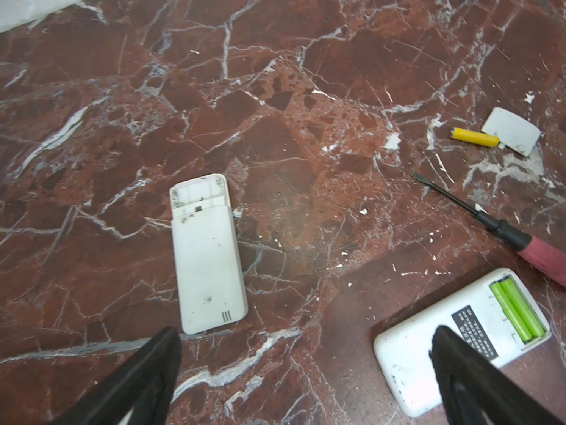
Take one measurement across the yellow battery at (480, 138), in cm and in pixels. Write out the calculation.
True size ≈ 4.5 cm
Endpoints: (452, 132), (498, 142)
Size in the image = √((498 - 452)² + (142 - 132)²) = 47 px
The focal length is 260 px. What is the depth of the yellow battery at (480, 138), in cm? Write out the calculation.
Distance from the camera = focal length × true size / size in the image = 260 × 4.5 / 47 = 24.9 cm
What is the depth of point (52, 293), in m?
0.239
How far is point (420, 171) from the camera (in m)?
0.258
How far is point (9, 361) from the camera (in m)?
0.223
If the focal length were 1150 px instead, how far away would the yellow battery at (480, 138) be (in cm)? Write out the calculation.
Distance from the camera = focal length × true size / size in the image = 1150 × 4.5 / 47 = 110.1 cm
